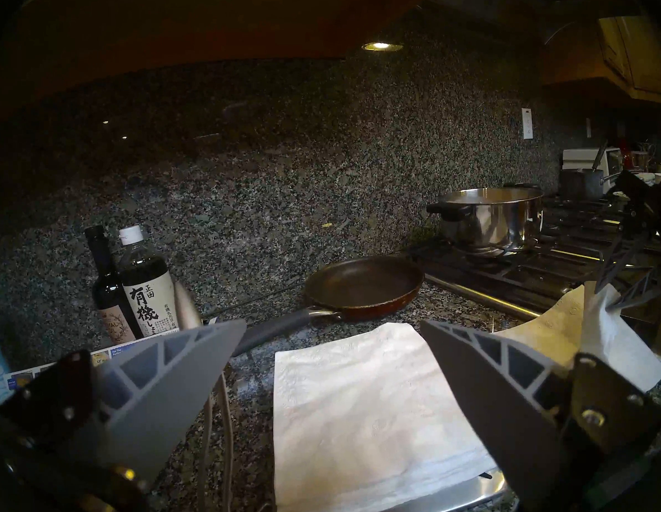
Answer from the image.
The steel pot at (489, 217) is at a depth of 18.2 inches.
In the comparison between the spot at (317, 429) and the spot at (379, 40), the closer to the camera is the spot at (317, 429).
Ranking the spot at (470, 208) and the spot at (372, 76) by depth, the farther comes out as the spot at (372, 76).
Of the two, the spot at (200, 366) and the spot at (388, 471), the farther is the spot at (388, 471).
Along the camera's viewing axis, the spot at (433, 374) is 9.3 inches out.
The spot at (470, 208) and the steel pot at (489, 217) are 1.7 inches apart.
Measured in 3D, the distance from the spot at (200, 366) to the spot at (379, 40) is 28.3 inches.
